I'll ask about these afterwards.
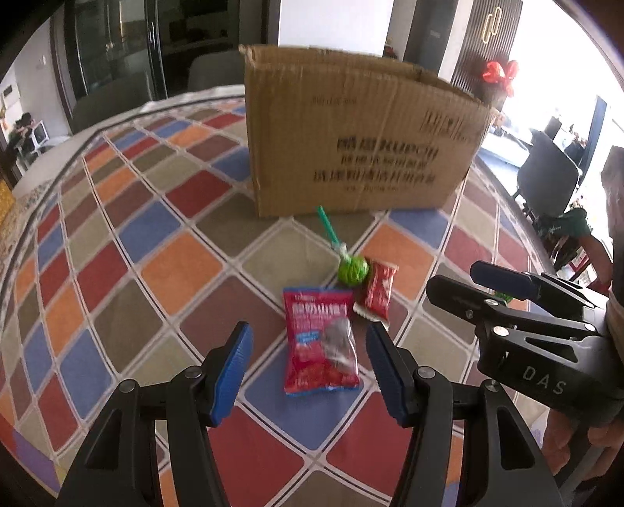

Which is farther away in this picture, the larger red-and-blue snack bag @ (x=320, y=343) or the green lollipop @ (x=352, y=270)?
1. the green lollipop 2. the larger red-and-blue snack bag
1.

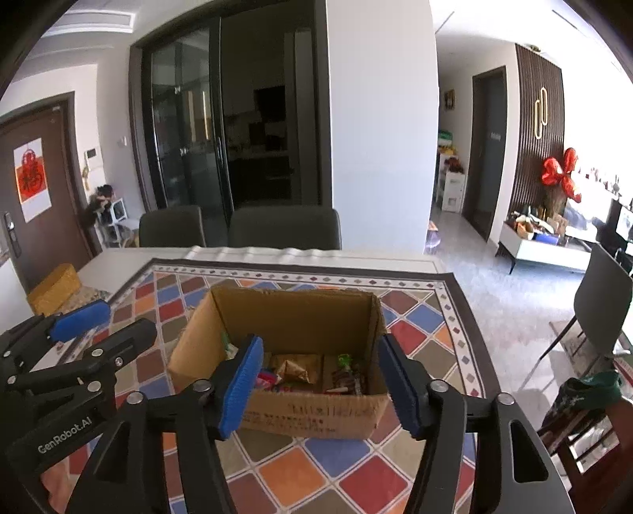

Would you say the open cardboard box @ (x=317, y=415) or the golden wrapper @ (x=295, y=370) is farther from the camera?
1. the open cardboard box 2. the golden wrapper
2.

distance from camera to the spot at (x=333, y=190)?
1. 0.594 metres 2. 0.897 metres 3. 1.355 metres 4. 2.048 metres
3.

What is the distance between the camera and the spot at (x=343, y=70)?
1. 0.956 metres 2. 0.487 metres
1.

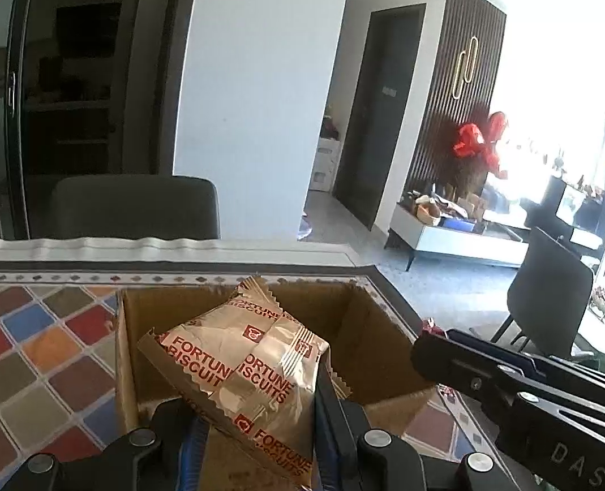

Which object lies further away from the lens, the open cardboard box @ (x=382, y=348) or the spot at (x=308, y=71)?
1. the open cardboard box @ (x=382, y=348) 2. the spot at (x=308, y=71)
2.

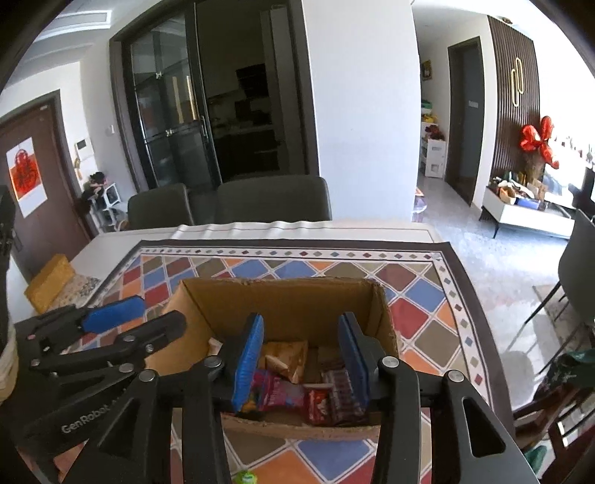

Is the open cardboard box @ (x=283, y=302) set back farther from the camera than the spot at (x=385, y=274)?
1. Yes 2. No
2.

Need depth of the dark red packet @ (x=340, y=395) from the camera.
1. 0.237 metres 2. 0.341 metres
1.

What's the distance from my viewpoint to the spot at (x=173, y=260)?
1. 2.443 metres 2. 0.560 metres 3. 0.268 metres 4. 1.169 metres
2.

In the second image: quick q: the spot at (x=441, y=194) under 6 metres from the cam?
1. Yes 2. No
1.

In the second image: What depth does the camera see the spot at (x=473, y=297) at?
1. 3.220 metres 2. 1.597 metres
2.

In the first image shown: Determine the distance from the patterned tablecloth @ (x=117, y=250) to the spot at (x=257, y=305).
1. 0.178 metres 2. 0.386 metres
1.

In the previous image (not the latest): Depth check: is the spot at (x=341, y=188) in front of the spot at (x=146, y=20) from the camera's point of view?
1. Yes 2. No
2.

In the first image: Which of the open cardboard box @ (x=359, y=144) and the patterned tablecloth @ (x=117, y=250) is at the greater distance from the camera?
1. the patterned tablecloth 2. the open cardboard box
1.

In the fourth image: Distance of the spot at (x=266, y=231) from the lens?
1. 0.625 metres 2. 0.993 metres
1.

